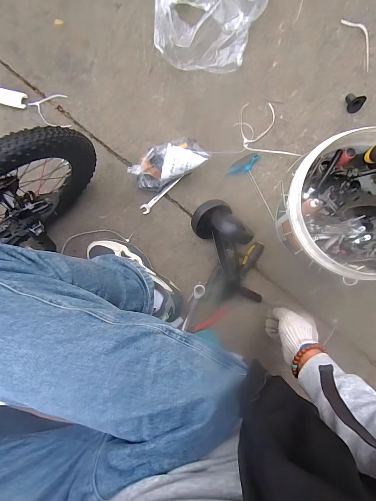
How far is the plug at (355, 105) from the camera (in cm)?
75.9
